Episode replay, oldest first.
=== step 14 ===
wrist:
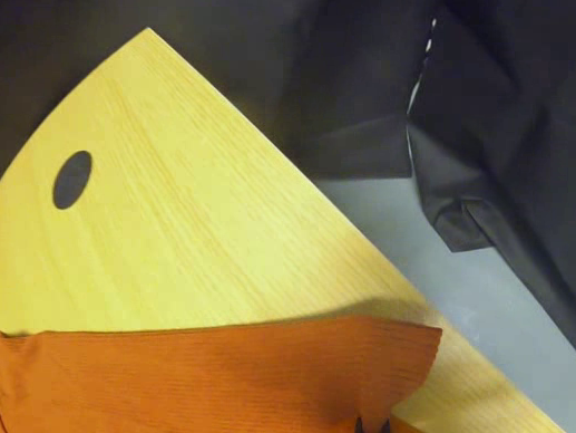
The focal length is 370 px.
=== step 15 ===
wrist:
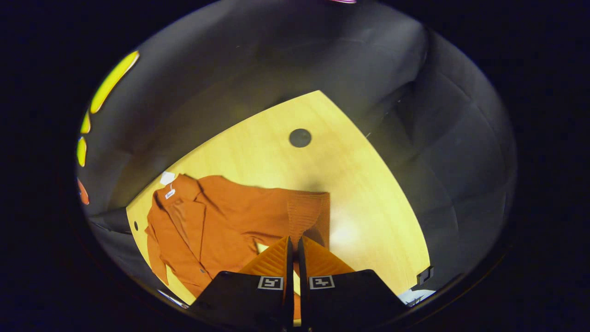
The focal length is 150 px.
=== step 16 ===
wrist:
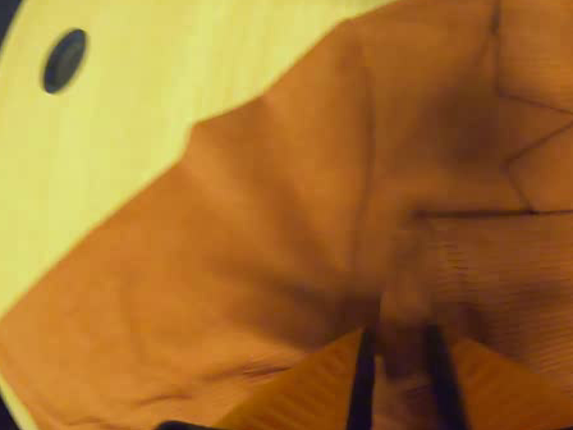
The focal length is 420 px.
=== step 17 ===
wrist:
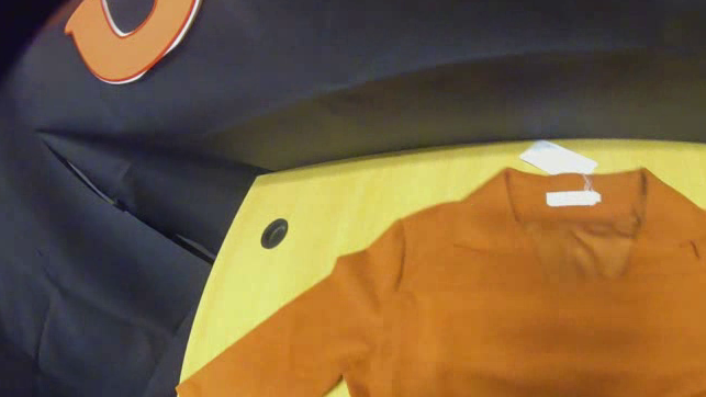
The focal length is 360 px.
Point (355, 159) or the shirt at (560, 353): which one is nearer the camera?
The shirt at (560, 353)

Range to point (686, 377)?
5.7 in

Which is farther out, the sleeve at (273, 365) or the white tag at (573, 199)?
The sleeve

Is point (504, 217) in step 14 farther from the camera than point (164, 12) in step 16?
Yes

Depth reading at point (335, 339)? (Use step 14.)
6.5 in

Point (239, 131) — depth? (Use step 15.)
15.1 in

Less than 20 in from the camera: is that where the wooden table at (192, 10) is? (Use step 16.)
Yes

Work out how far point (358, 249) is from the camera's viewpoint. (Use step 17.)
17.4 in

